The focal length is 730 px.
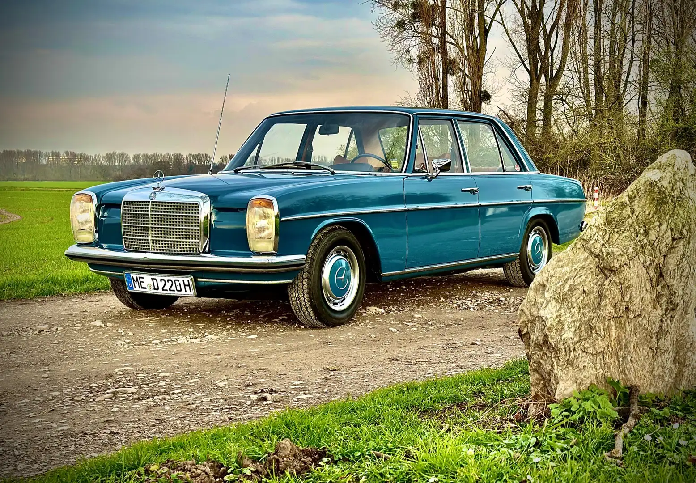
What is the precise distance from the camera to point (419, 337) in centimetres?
643

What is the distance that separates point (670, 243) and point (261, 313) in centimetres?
456

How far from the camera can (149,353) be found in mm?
5812

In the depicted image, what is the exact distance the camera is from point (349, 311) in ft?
22.3

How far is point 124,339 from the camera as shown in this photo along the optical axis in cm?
636

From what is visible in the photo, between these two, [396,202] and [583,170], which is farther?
[583,170]

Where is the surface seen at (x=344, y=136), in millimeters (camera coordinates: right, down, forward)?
(-40, -1096, 7641)

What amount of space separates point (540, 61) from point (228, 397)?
80.6 ft

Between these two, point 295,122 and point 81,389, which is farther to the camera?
point 295,122

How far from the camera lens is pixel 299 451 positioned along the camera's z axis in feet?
10.6

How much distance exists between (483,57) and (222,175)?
19.3 meters

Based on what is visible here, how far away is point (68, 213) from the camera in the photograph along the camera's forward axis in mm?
35562

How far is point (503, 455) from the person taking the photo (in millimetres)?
3158

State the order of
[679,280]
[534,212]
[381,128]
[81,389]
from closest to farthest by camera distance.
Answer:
[679,280], [81,389], [381,128], [534,212]

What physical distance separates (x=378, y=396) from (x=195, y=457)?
4.22 feet

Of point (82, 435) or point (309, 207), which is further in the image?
point (309, 207)

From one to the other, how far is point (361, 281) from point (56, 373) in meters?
2.80

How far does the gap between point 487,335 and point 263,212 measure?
2.29m

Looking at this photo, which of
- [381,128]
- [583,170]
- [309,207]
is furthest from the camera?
[583,170]

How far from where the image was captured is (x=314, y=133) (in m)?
7.74

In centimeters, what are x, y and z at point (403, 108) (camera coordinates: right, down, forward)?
(59, -143, 784)

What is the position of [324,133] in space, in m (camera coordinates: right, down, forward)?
(-0.24, -1.14, 7.70)

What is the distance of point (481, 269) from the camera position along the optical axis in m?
11.2
